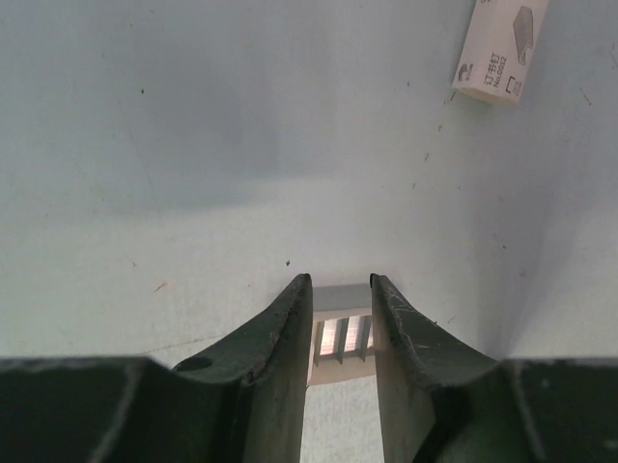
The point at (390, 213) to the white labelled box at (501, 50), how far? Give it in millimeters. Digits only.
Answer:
87
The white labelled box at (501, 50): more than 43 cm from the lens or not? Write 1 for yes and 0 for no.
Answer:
0
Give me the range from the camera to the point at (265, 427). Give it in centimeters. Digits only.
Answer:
6.2
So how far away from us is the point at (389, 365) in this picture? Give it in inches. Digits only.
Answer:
3.3
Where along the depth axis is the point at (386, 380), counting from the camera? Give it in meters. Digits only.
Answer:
0.088
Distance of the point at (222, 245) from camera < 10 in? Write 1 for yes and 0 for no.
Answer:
1
